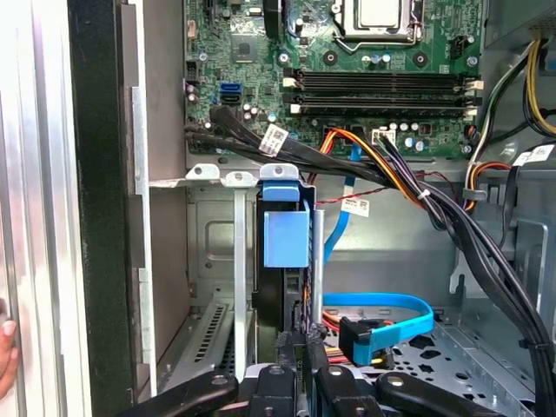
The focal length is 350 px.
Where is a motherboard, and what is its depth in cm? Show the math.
Pixel: (375, 67)
Edges: (185, 79), (479, 79)
Span in the image = 479 − 185 = 294 px
Real span ≈ 23.5 cm
Depth = focal length × real span / span in the image = 350 × 23.5 / 294 = 28.0 cm
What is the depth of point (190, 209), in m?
0.310
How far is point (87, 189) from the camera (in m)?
0.138
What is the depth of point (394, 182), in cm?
24.3
